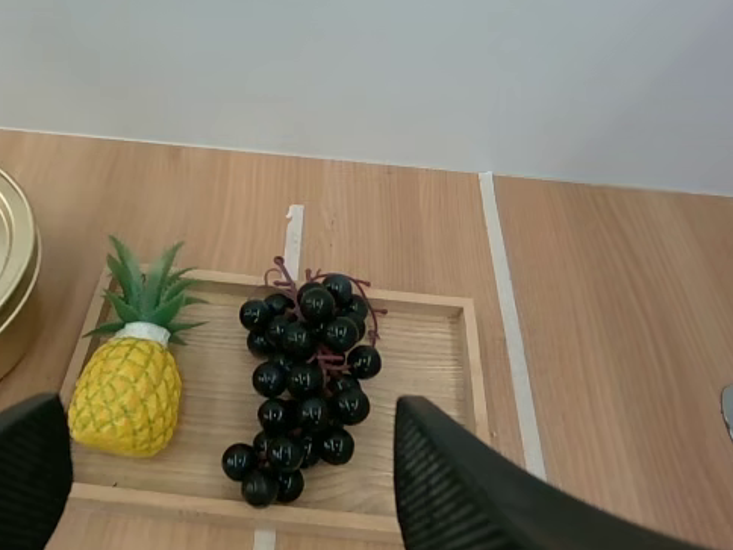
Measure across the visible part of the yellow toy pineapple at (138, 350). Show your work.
True span ≈ 12.4 cm
Edge pixels: (113, 452), (162, 255)
Span in pixels = √((162 − 113)² + (452 − 255)²) = 203 px
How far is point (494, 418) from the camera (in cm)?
38.4
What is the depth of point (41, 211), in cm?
46.9
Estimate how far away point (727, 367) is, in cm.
41.7
